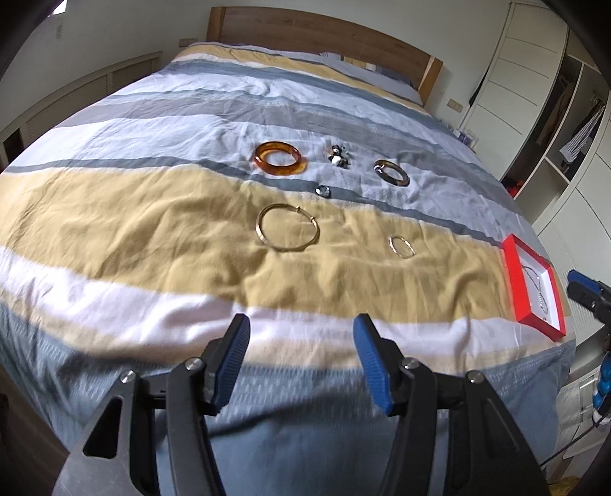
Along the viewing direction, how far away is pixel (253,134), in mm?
374 millimeters

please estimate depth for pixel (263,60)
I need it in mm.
1003 millimeters

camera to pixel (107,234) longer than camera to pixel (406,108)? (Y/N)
N

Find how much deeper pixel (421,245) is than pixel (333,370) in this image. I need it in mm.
149 millimeters

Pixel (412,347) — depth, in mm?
194 millimeters

